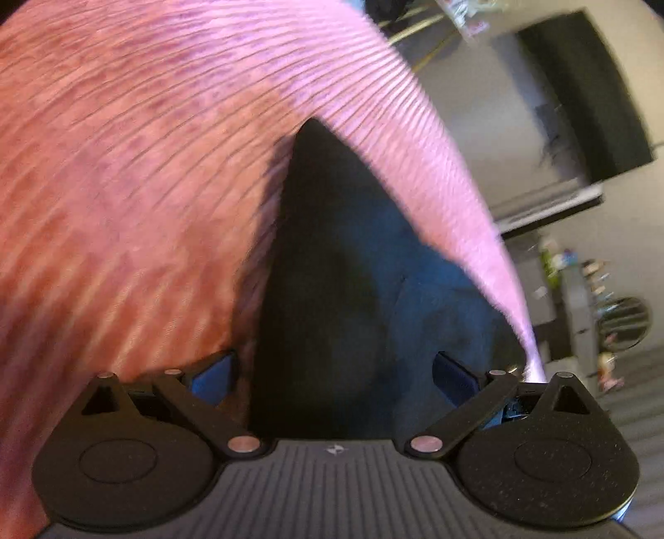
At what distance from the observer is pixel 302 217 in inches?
6.03

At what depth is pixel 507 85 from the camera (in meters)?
1.380

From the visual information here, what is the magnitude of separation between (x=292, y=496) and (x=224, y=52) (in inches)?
9.88

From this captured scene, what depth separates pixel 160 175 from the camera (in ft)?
0.405

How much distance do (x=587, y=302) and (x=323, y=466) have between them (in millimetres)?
2025

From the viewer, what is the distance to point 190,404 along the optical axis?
0.074 metres

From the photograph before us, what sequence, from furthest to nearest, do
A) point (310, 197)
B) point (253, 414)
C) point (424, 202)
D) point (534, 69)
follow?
point (534, 69) > point (424, 202) > point (310, 197) > point (253, 414)

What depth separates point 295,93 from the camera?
8.43 inches

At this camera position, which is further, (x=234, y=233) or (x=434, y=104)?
(x=434, y=104)

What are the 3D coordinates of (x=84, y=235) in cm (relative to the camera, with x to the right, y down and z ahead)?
(-10.0, -1.8, 9.2)

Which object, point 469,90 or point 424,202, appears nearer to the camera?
point 424,202

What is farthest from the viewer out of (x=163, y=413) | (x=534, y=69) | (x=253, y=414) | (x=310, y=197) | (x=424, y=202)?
(x=534, y=69)

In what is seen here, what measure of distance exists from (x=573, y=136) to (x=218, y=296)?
2.093 meters

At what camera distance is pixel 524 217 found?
4.879 feet

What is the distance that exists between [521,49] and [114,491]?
6.999ft

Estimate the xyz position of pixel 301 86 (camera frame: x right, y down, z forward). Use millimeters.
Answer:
(-30, -165, 223)

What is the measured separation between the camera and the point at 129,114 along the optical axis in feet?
0.371

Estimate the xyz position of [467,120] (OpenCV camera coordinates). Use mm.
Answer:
(812, -1007, 1618)

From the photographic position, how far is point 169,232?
0.398 feet

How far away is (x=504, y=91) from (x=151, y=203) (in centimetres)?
202.8

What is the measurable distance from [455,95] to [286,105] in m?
1.867

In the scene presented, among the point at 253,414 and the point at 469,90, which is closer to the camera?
the point at 253,414

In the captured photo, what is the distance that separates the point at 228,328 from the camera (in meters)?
0.131
